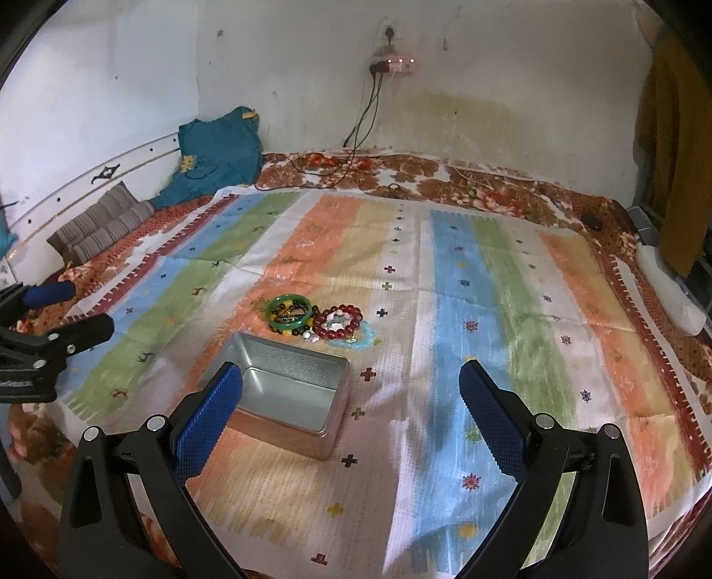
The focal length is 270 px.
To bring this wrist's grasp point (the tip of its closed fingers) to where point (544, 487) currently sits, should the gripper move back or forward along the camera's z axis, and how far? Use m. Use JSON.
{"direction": "back", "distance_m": 0.089}

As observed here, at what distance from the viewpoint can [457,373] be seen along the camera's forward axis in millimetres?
331

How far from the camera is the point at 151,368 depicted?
306 mm

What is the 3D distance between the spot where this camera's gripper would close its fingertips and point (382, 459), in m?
0.173

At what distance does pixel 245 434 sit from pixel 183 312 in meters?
0.257

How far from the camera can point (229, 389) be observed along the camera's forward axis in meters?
0.096

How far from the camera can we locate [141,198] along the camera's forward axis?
2.743 feet

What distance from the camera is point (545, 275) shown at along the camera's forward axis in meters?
0.512

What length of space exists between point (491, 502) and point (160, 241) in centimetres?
87.9

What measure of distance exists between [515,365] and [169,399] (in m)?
0.474

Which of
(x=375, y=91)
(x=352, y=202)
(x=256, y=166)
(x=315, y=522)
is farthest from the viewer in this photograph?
(x=256, y=166)

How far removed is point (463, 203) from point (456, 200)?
0.023 metres

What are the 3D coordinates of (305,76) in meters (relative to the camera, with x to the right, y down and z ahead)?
(-0.208, -0.887, 0.862)

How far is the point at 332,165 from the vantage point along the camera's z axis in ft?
3.238

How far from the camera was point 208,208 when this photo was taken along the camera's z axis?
77.0 centimetres

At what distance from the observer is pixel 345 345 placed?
0.374 metres

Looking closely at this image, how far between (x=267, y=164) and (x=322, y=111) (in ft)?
1.059

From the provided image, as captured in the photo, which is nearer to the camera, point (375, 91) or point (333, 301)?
point (333, 301)

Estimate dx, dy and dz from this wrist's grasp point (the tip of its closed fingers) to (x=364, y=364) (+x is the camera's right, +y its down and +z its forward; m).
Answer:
(0.010, 0.059, 0.218)

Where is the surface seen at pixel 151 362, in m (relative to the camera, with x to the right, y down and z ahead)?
(-0.303, 0.106, 0.313)

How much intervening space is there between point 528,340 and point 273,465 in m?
0.399

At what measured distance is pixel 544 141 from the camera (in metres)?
0.765

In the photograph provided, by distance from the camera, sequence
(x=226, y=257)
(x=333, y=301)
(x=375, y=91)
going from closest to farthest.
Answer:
1. (x=333, y=301)
2. (x=226, y=257)
3. (x=375, y=91)

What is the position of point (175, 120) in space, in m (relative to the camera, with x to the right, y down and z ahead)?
(-0.860, -0.811, 0.903)

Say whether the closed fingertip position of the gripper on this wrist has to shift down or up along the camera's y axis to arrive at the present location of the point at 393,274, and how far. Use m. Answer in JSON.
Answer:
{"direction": "up", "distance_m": 0.067}

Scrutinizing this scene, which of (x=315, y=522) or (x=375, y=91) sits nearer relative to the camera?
(x=315, y=522)

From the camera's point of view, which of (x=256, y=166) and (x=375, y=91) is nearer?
(x=375, y=91)
